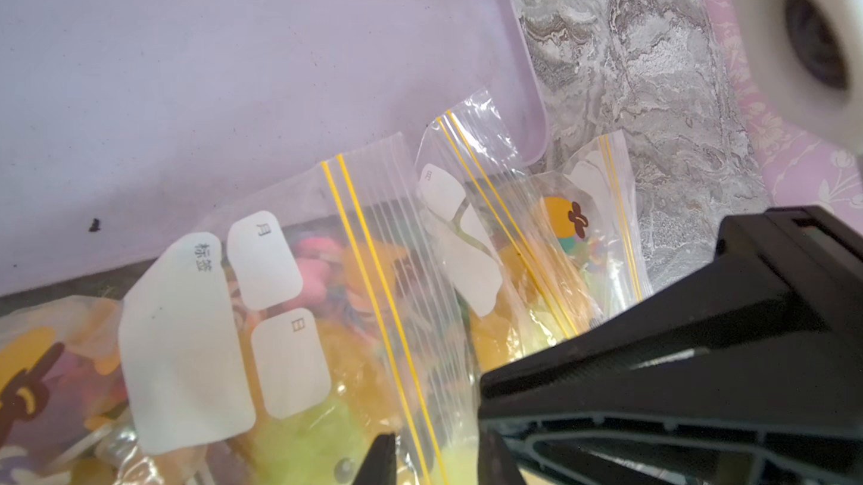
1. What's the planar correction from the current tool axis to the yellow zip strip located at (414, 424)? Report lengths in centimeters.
The gripper should go 0.8 centimeters to the left and 2.2 centimeters down.
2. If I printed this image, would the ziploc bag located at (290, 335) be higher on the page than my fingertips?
Yes.
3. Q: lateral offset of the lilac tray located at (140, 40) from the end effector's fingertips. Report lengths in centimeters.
That's 12.7 centimeters to the left.
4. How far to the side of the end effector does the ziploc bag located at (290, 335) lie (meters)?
Close to 0.044 meters to the left.
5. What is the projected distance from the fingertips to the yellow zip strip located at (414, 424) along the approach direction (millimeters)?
That'd be 24 millimeters.
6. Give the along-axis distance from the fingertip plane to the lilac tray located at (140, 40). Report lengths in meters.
Roughly 0.123 meters.
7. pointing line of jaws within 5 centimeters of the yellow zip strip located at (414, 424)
Yes
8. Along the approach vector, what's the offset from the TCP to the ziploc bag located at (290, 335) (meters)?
Looks like 0.030 meters.
